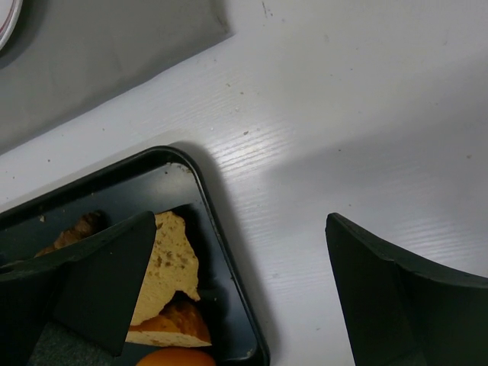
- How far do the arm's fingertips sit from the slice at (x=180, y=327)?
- ~16.4 cm
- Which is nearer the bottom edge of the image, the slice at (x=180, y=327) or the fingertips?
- the slice at (x=180, y=327)
